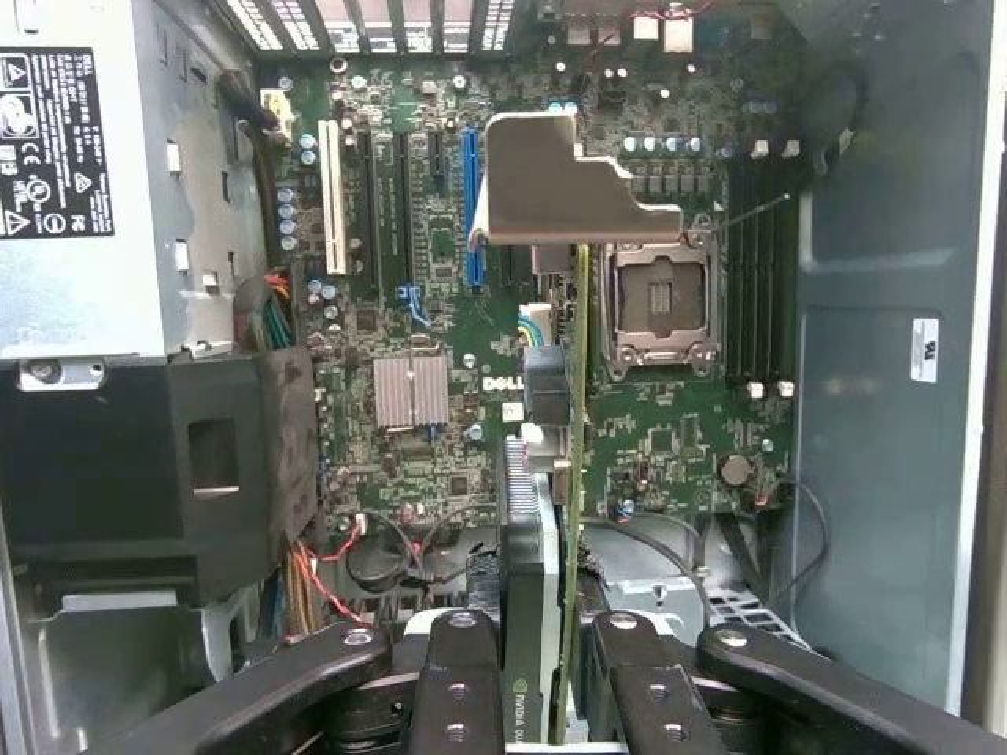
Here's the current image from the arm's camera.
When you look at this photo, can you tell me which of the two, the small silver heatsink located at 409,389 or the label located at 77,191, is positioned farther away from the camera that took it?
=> The small silver heatsink is further.
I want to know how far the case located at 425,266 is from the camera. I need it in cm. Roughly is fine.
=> The camera is 38 cm from the case located at 425,266.
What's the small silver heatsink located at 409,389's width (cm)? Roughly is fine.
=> I'd put it at 4 cm.
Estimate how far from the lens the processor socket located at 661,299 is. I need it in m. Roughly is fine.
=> About 0.39 m.
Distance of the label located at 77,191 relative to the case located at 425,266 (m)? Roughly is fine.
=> Straight line: 0.19 m.
